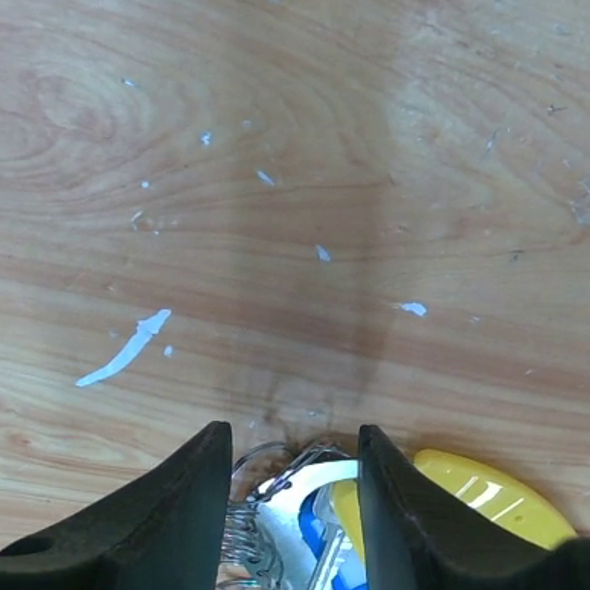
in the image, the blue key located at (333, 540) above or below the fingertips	below
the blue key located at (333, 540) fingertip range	0.045 m
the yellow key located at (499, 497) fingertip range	0.066 m
